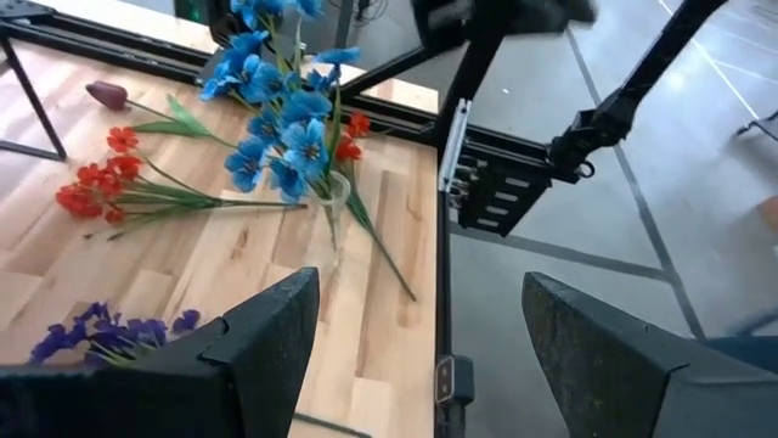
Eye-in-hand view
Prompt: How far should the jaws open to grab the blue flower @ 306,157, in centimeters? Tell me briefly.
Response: Measured across, the blue flower @ 306,157 comes to 2.4 cm.

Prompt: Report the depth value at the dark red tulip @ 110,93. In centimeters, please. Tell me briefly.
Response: From the lens, the dark red tulip @ 110,93 is about 56.9 cm away.

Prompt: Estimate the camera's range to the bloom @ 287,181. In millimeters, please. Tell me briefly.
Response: The range from the camera to the bloom @ 287,181 is 256 mm.

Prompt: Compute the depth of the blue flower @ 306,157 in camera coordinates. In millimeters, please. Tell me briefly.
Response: In camera coordinates, the blue flower @ 306,157 has a depth of 245 mm.

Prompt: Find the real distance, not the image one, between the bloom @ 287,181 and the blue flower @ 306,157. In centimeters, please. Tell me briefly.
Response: From the bloom @ 287,181 to the blue flower @ 306,157 it is 2.4 cm.

